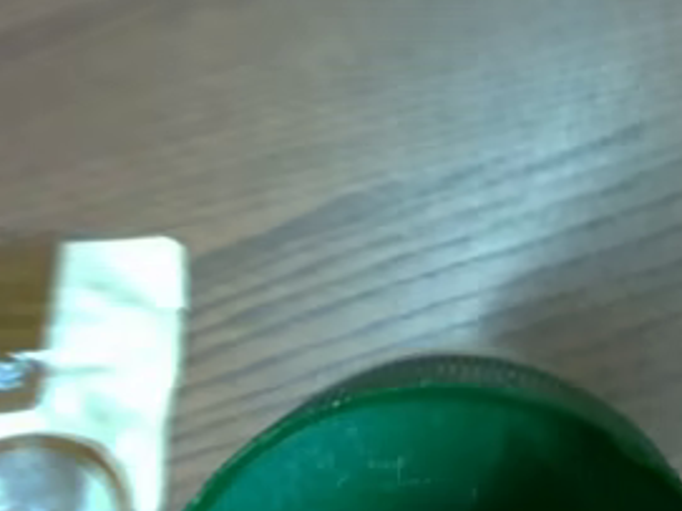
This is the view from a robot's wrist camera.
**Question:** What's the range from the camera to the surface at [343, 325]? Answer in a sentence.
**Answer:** The distance between the lens and the surface at [343, 325] is 30.2 centimeters.

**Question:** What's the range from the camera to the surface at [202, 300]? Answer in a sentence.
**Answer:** The distance between the lens and the surface at [202, 300] is 31.7 centimeters.

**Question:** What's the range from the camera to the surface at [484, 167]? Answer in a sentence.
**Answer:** The distance between the lens and the surface at [484, 167] is 28.7 centimeters.

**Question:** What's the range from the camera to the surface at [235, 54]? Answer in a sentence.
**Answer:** The distance between the lens and the surface at [235, 54] is 31.3 centimeters.

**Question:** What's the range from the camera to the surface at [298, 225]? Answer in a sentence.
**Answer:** The distance between the lens and the surface at [298, 225] is 30.6 centimeters.

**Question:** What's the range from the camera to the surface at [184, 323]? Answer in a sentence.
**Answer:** The distance between the lens and the surface at [184, 323] is 31.9 centimeters.

